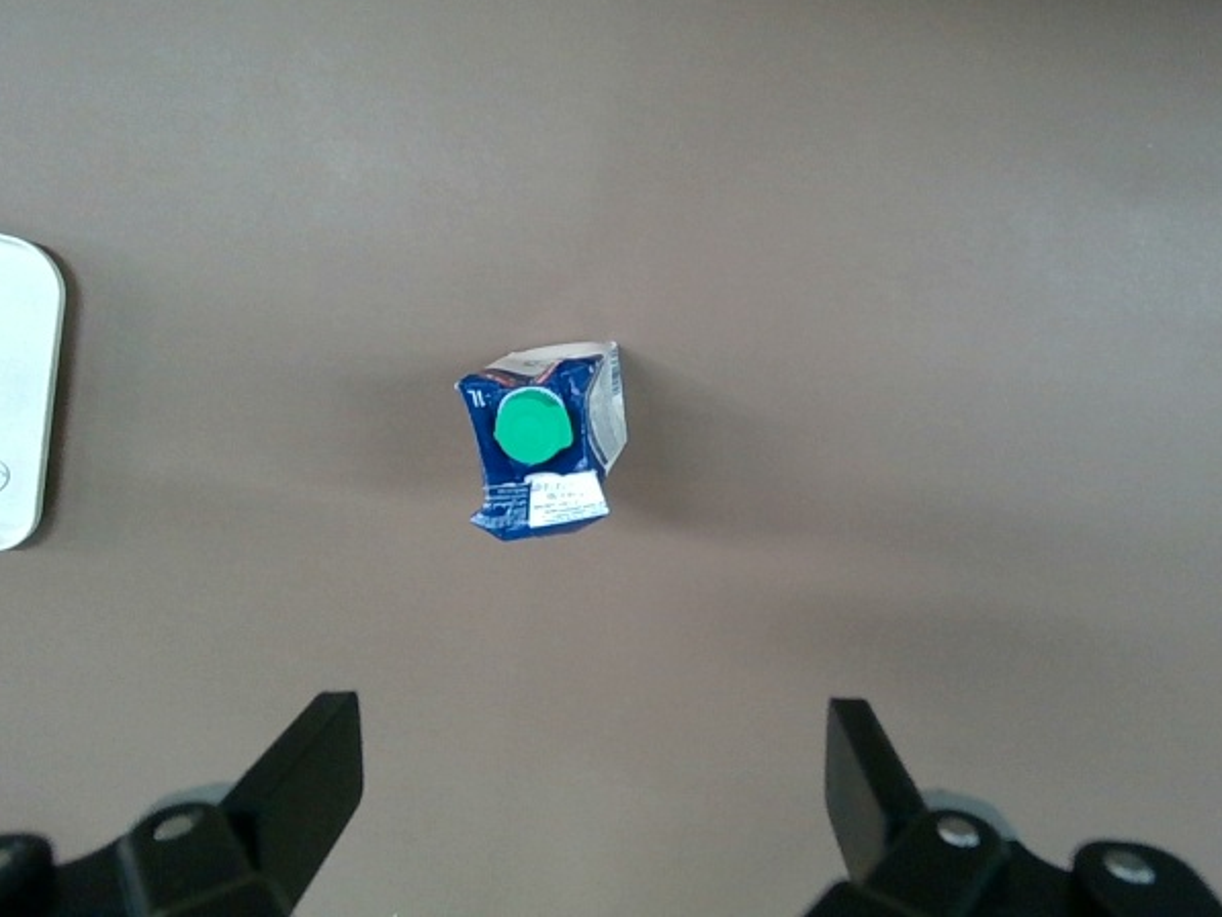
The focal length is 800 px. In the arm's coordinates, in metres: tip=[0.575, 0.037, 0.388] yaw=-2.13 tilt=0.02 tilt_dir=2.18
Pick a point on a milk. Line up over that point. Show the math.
Milk: at (537, 457)
Spot straight below the gripper: (637, 438)
Offset right in the image ≈ -0.041 m
Offset up in the image ≈ 0.022 m, after correcting for the viewing angle (in raw pixels, the point is below the landing spot)
Image right, in the arm's axes = (cos(yaw), sin(yaw)) = (cos(-2.13), sin(-2.13)) = (-0.531, -0.848)
Image up, in the arm's axes = (-sin(yaw), cos(yaw)) = (0.848, -0.531)
Move = offset right * image right + offset up * image up = -0.041 * (-0.531, -0.848) + 0.022 * (0.848, -0.531) = (0.040, 0.023) m
Target = tip + move = (0.575, 0.037) + (0.040, 0.023) = (0.615, 0.060) m
Distance to move = sqrt(0.040^2 + 0.023^2) = 0.046 m
Lined up before moving (within 0.02 m)? 0.046 >= 0.02, so no
